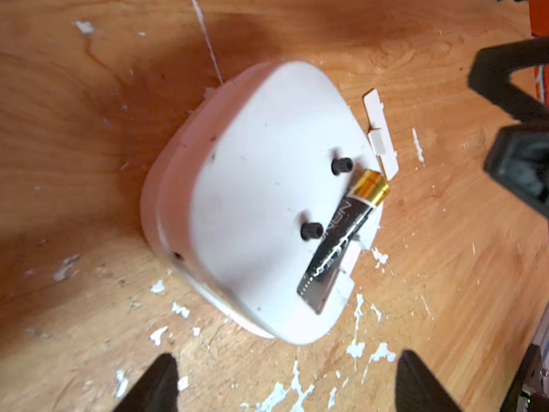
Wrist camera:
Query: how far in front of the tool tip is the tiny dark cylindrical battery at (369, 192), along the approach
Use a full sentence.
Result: The tiny dark cylindrical battery at (369, 192) lies ahead of the gripper tips, along the gripper axis, by 66 mm.
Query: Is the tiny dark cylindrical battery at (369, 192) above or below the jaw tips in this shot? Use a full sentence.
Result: The tiny dark cylindrical battery at (369, 192) appears above the jaw tips in the shot.
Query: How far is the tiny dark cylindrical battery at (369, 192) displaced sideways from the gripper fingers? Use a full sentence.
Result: Relative to the jaws, the side-to-side position of the tiny dark cylindrical battery at (369, 192) is 35 mm right.
